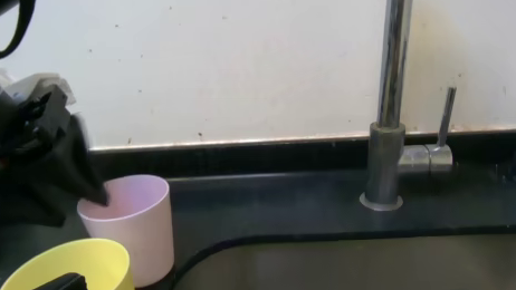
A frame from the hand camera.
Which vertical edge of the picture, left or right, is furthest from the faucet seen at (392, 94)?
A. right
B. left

B.

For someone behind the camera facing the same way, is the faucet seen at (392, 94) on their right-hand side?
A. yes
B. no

A.

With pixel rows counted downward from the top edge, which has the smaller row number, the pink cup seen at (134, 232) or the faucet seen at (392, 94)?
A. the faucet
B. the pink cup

A.

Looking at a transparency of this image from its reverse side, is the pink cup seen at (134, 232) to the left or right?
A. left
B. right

B.

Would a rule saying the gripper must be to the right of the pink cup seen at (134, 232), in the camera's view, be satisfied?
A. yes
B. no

A.

